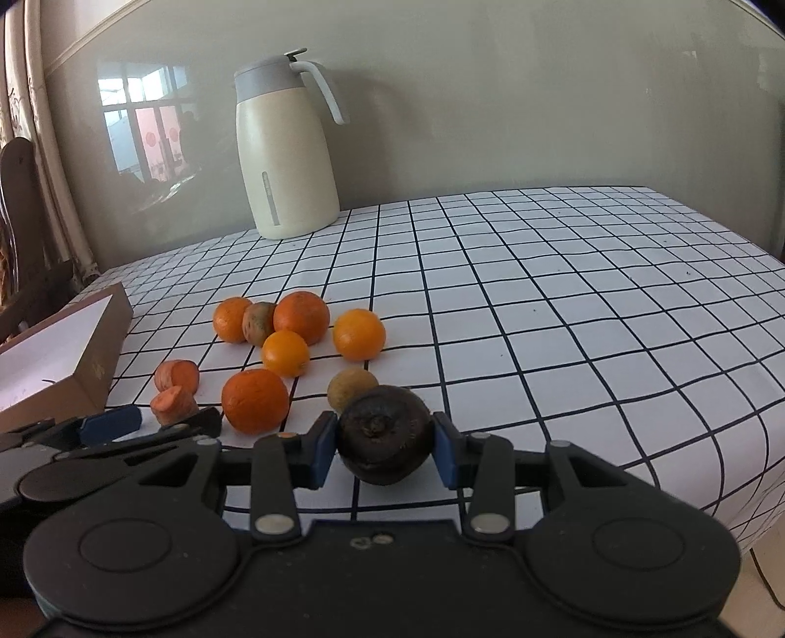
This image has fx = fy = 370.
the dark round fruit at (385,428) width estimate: 3.6 cm
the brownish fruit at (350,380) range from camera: 19.3 cm
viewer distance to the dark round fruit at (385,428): 12.6 cm
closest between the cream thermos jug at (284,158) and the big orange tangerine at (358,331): the big orange tangerine
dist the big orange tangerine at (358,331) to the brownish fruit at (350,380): 4.6 cm
